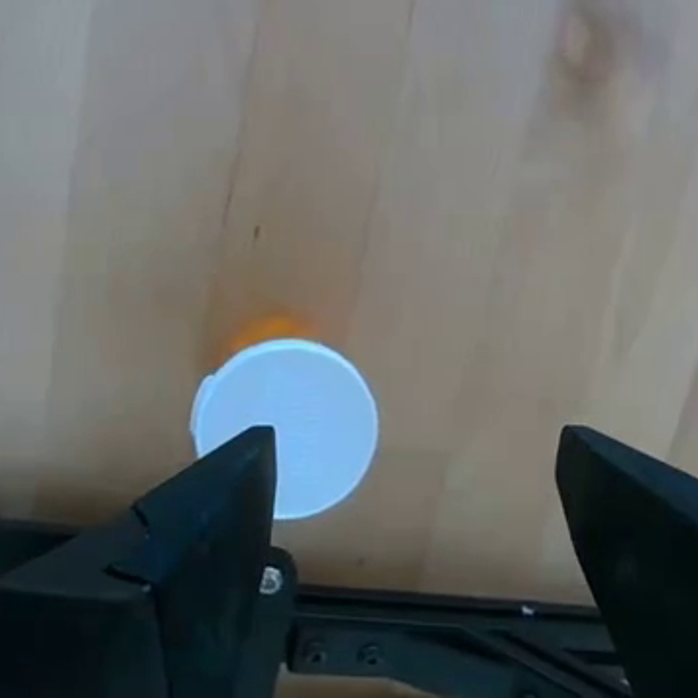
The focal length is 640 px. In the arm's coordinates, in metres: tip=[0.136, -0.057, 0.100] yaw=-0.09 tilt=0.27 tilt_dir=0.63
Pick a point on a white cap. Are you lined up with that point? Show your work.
White cap: pixel (291, 386)
Where the gripper would land: (357, 393)
Gap right in the image ~ -0.016 m
Gap up in the image ~ 0.003 m
Image right, in the arm's axes = (cos(yaw), sin(yaw)) = (cos(-0.09), sin(-0.09)) = (0.996, -0.090)
Image up, in the arm's axes = (-sin(yaw), cos(yaw)) = (0.090, 0.996)
Move = gap right * image right + gap up * image up = -0.016 * (0.996, -0.090) + 0.003 * (0.090, 0.996) = (-0.016, 0.004) m
Target = tip + move = (0.136, -0.057) + (-0.016, 0.004) = (0.120, -0.053) m
Length of the move = sqrt((-0.016)**2 + 0.004**2) = 0.016 m
Lined up (within 0.02 m)? 0.016 < 0.02, so yes
